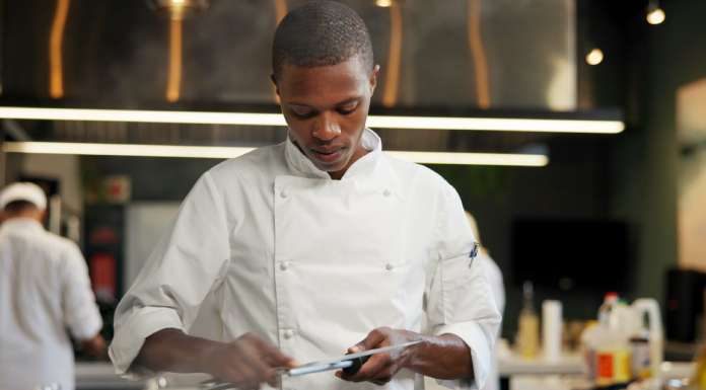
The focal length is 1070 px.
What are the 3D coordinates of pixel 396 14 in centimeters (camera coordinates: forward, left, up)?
(402, -16, 68)

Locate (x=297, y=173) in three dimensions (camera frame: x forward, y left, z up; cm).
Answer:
(164, 8, 3)

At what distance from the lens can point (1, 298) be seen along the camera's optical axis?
4.55 metres

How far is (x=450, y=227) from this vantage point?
1.64 metres

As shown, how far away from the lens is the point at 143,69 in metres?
3.89

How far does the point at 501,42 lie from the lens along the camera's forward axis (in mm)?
4027

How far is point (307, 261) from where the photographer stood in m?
1.58

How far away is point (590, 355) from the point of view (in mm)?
3543

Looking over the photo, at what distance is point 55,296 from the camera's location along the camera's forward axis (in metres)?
4.59

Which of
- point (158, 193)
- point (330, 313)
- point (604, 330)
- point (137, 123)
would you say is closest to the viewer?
point (330, 313)

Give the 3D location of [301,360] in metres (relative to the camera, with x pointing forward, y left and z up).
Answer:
(1.55, 0.07, -0.24)

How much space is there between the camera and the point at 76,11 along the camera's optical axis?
3.89 meters

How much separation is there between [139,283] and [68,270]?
3.20 m

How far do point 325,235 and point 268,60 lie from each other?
8.12ft

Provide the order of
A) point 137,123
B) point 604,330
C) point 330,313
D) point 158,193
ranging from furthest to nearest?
point 158,193 → point 137,123 → point 604,330 → point 330,313

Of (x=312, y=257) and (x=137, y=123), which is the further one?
(x=137, y=123)

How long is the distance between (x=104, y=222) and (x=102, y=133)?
358 centimetres

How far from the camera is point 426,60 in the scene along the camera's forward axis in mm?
4039

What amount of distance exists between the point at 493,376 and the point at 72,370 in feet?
6.01

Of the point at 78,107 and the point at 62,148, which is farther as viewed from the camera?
the point at 62,148

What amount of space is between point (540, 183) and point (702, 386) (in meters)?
6.92

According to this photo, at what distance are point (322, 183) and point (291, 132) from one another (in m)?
0.13

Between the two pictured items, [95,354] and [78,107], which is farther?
[95,354]
